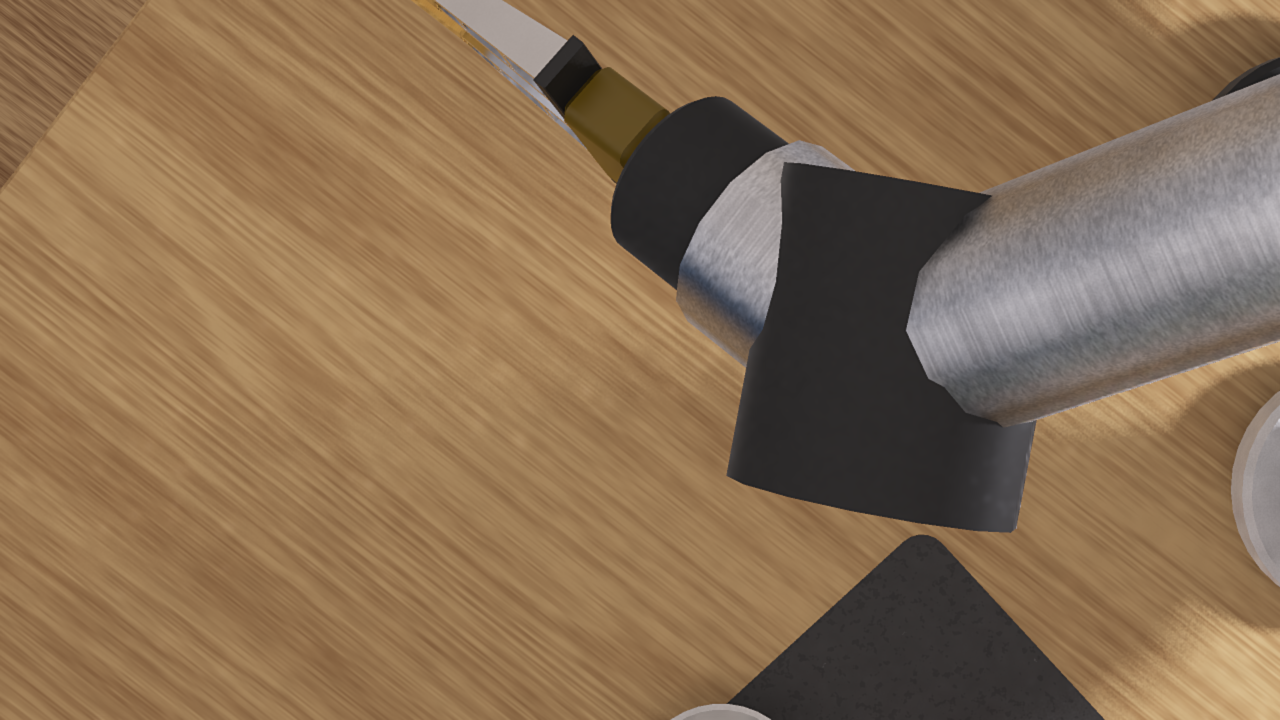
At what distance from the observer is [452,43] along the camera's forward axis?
142.0cm

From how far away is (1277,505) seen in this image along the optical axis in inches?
54.90

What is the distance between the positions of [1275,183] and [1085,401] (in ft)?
0.38

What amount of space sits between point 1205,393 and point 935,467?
0.56 m

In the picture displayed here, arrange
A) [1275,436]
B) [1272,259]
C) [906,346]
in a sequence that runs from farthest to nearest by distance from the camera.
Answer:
[1275,436] > [906,346] > [1272,259]

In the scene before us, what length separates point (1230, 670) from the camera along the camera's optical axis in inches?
56.45

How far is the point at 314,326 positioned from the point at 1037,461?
375 millimetres

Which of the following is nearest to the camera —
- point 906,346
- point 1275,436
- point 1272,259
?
point 1272,259

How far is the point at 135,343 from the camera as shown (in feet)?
4.68

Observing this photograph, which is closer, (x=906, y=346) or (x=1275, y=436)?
(x=906, y=346)

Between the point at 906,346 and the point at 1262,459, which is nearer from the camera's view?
the point at 906,346

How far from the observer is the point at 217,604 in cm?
143.4

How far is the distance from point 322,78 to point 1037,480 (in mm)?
418

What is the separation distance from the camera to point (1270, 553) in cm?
139.6

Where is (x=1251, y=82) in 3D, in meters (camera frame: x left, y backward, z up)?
(-0.302, -1.385, 0.137)

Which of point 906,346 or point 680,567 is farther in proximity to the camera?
point 680,567

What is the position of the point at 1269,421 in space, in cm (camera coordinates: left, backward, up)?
(-31.4, -139.5, -3.1)

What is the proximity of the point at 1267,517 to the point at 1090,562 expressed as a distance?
0.307ft

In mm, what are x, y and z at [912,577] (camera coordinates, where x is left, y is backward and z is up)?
(-139, -1431, -111)

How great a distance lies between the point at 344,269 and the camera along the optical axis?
1.43m

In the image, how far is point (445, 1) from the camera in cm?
102.6

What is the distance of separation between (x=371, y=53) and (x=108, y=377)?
0.699 ft

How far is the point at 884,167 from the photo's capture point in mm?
1422
